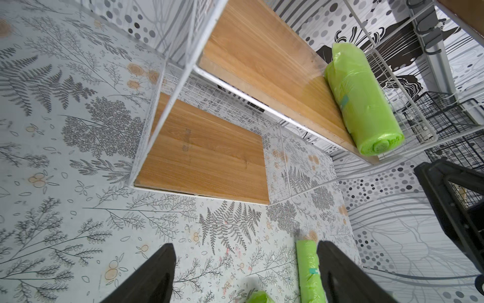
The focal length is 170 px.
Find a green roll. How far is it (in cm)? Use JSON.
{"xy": [368, 118], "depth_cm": 20.2}
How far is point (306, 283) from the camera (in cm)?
37.7
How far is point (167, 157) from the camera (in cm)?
30.8
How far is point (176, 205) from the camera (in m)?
0.299
